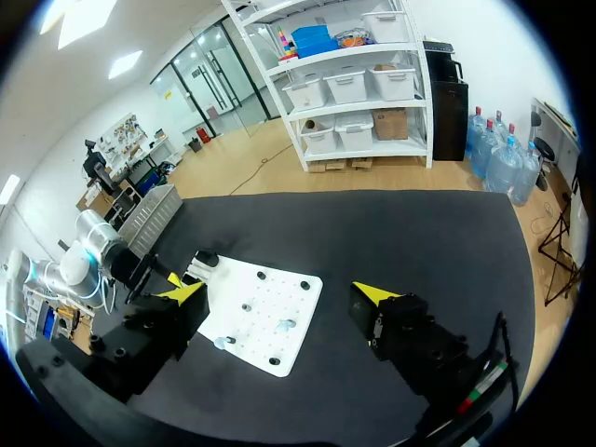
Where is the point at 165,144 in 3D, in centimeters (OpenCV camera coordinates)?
(-285.3, -171.6, 379.4)

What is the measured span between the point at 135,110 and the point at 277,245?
196.41 inches

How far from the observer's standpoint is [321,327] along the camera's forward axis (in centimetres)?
23.5

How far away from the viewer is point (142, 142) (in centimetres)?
334.4

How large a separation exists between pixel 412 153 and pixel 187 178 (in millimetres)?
3178

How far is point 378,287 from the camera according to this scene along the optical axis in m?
0.240

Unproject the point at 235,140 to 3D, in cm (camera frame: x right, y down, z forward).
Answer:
(-92.6, -140.4, 330.9)

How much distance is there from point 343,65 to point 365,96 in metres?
0.530

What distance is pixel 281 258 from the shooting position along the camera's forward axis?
340 millimetres

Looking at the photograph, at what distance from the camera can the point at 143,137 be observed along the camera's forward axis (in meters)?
3.365

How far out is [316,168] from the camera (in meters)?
1.778

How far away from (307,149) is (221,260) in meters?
1.632

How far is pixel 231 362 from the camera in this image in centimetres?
23.5

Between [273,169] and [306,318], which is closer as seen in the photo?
[306,318]

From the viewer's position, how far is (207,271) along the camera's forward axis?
374mm

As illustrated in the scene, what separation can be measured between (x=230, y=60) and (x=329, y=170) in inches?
112.22

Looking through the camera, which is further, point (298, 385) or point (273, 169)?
point (273, 169)

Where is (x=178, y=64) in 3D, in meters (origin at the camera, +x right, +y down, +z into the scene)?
(-2.292, -3.250, 2.752)

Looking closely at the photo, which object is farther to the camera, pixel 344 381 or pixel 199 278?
pixel 199 278

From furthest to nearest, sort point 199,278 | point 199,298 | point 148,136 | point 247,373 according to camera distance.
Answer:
point 148,136 > point 199,278 > point 247,373 > point 199,298

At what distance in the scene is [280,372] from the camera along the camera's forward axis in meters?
0.200

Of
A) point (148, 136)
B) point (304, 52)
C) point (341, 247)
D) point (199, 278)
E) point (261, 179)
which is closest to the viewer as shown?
point (341, 247)

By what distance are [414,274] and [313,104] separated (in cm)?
143.8
